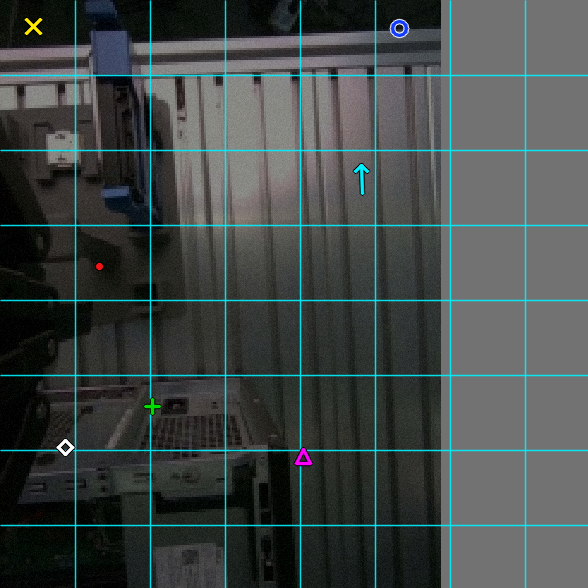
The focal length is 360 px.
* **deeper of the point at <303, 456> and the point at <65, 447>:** The point at <303, 456>.
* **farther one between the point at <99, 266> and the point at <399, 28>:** The point at <399, 28>.
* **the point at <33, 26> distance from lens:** 117.3 cm.
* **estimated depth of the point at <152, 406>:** 34.0 cm.
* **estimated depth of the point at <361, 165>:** 37.8 cm.
